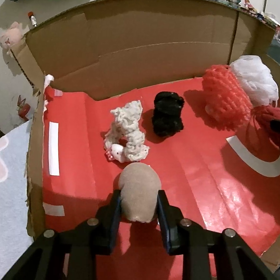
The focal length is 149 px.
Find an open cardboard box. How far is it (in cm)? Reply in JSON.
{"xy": [138, 49], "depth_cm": 14.6}
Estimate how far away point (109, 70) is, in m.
0.16
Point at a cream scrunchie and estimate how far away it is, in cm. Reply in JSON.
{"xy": [126, 134], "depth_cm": 12.7}
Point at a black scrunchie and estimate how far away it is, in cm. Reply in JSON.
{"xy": [167, 114], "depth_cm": 13.9}
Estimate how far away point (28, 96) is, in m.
0.91
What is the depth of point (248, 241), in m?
0.10
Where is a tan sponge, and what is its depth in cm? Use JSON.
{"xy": [140, 187], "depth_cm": 10.5}
